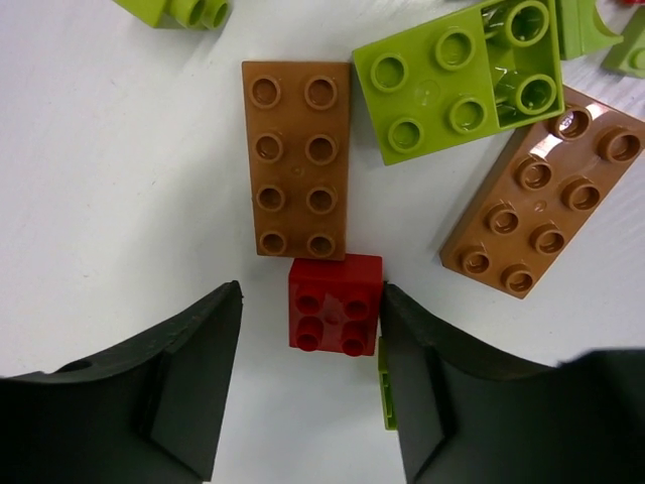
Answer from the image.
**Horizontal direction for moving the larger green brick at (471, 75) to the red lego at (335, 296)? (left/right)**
left

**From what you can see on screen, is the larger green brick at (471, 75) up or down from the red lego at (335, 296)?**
up

